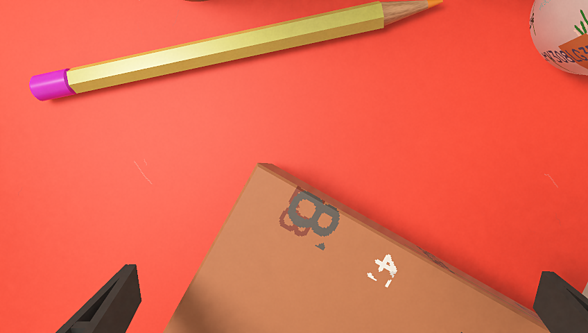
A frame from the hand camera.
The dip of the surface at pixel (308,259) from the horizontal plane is 0°.
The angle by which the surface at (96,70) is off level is 0°.
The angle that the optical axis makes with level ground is 85°.
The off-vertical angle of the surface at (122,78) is 30°.
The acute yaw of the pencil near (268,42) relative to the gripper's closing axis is 12°.
